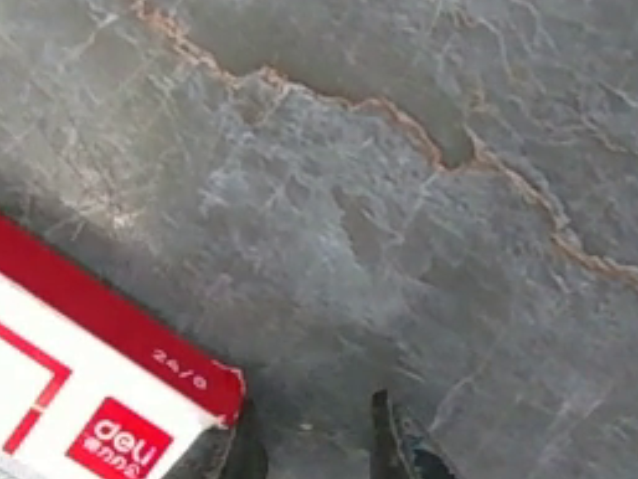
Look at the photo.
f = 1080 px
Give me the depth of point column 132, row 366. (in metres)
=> 0.134 m
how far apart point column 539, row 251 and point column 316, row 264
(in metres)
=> 0.030 m
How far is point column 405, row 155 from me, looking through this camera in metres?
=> 0.140 m
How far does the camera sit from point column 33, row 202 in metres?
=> 0.141 m
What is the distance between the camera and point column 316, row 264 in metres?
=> 0.144 m
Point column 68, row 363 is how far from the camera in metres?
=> 0.133 m
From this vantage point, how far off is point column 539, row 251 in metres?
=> 0.145 m
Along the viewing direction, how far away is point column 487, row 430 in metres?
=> 0.153 m
